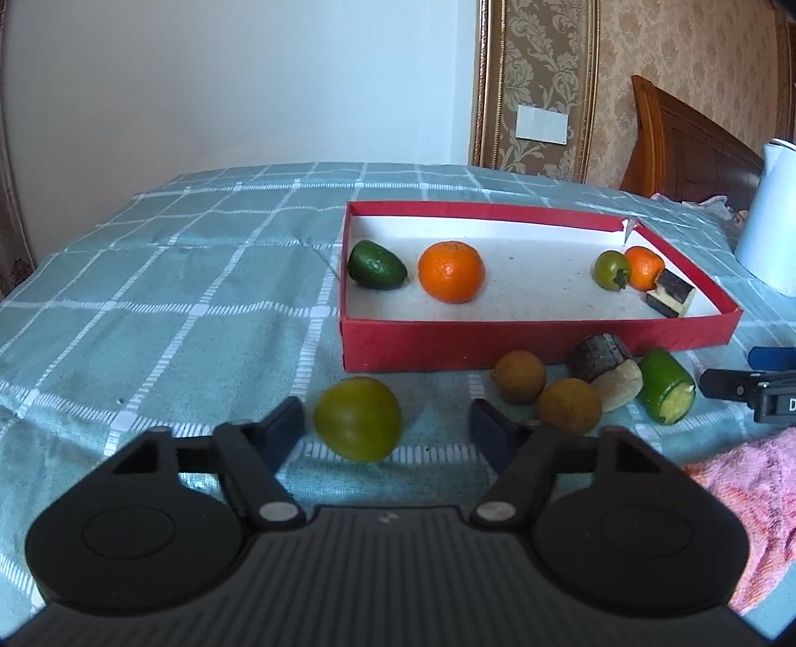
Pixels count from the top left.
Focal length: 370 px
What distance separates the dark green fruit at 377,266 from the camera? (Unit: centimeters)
24 centimeters

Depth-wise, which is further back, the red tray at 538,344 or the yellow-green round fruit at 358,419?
The red tray

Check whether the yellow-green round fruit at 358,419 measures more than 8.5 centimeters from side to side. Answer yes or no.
No

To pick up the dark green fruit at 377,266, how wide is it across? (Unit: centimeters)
4 centimeters

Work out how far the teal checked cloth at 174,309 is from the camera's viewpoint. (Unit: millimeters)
235 millimeters

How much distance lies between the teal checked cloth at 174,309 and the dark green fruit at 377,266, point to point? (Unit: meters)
0.15 meters

